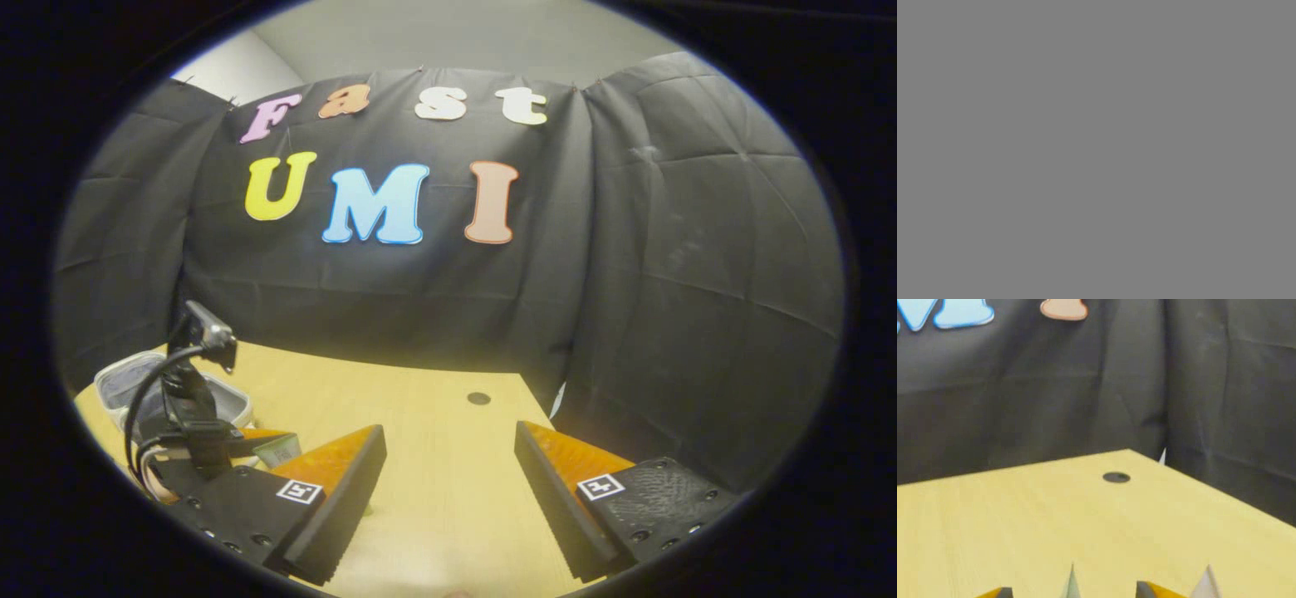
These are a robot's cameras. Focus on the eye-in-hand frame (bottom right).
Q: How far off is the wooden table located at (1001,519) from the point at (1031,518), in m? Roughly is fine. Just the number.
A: 0.05
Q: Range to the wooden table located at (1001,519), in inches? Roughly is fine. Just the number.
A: 17
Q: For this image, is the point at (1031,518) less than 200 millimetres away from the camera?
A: no
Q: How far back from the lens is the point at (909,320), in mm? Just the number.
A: 574
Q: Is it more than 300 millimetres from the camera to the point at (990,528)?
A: yes
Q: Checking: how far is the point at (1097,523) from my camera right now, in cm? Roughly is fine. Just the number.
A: 43
